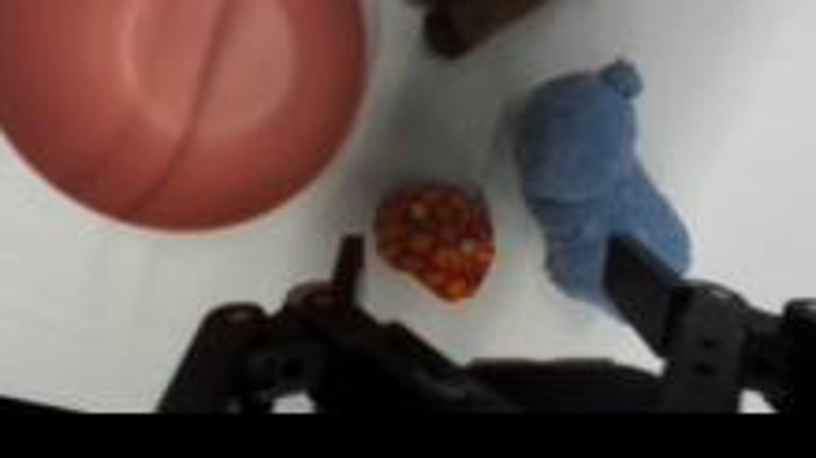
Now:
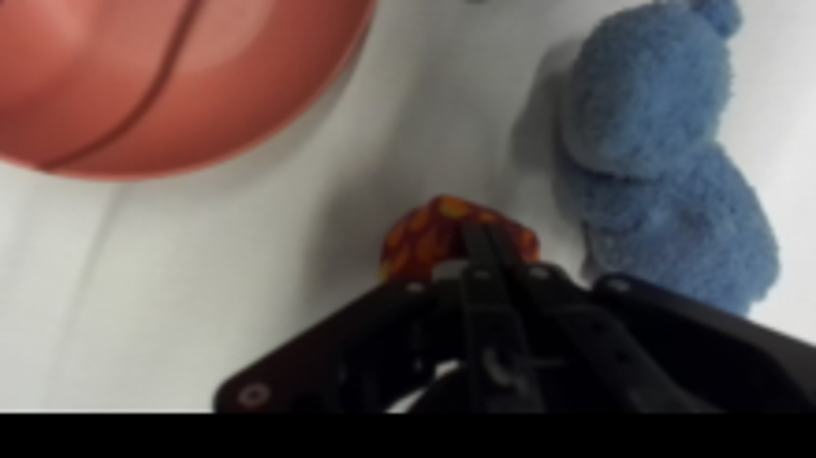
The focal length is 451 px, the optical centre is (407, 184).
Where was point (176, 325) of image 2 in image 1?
hidden
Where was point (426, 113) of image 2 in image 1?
[414, 151]
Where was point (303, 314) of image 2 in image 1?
hidden
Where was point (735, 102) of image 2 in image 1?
[671, 124]
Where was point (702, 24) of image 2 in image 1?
[607, 93]
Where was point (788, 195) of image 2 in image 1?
[720, 196]
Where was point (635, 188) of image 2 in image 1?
[570, 209]
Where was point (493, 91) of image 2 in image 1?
[466, 130]
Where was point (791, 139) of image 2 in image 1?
[722, 150]
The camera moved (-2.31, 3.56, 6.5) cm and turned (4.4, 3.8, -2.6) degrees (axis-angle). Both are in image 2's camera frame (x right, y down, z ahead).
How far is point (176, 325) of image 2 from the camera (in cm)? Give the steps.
Match in image 1: hidden, so can't triangulate
Depth ≈ 21.9 cm
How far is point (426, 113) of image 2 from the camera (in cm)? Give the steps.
Match in image 1: (414, 151)
Lens distortion: small
With the camera's turn undone = (414, 151) rotated by (-4.4, -3.8, 2.6) degrees = (385, 185)
Disparity in y = 185 − 113 = 72 px
Pixels from centre = 185 − 184 = 1 px
Depth = (focal length × move down − pixels from centre × move ahead) / disparity = (451 × 3.56 − 1 × 6.5) / 72 = (1605.56 − 6.5) / 72 = 1599.06 / 72 = 22.2 cm
